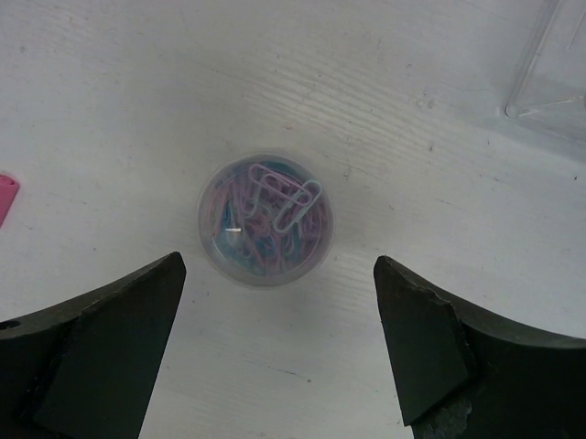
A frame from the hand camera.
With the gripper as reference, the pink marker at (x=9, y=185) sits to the left.
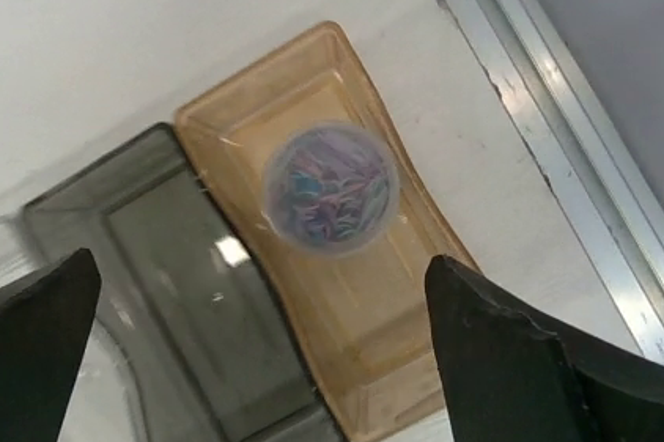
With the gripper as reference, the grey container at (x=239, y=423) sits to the left.
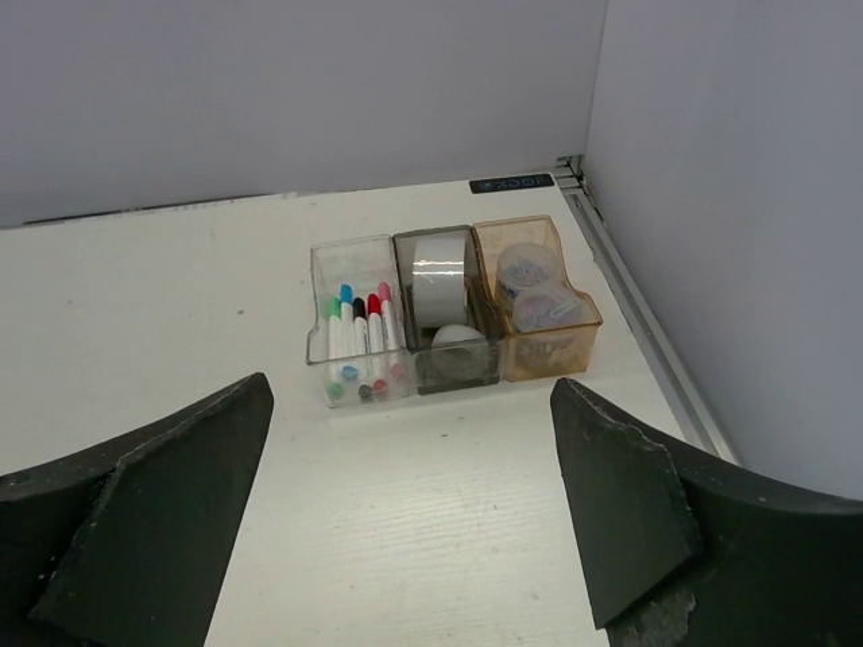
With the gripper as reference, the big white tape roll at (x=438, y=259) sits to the right.
